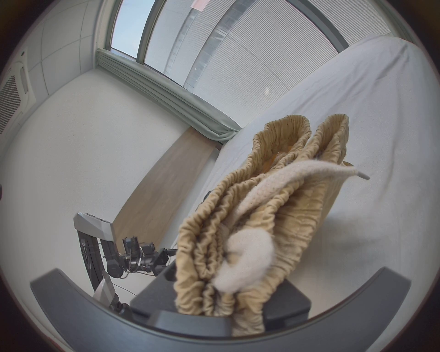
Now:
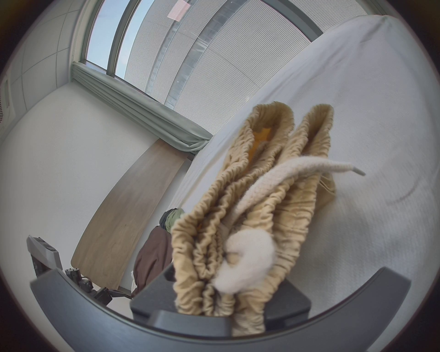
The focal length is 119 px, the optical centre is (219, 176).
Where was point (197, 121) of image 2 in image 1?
[228, 112]
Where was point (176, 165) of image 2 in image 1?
[207, 152]
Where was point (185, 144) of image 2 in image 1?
[215, 133]
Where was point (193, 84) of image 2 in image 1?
[227, 79]
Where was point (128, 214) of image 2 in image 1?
[165, 193]
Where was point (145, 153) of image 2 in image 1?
[178, 139]
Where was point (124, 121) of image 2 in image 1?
[155, 108]
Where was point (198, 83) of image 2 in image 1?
[231, 78]
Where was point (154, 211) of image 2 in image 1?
[188, 192]
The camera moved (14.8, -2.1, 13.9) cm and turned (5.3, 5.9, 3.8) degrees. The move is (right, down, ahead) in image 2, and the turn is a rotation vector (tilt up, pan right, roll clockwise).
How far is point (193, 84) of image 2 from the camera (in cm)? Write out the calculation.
Match in image 1: (227, 79)
Lens distortion: too large to triangulate
Estimated depth ≈ 91.4 cm
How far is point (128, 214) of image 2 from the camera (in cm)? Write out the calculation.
Match in image 1: (165, 193)
Lens distortion: too large to triangulate
Estimated depth ≈ 73.7 cm
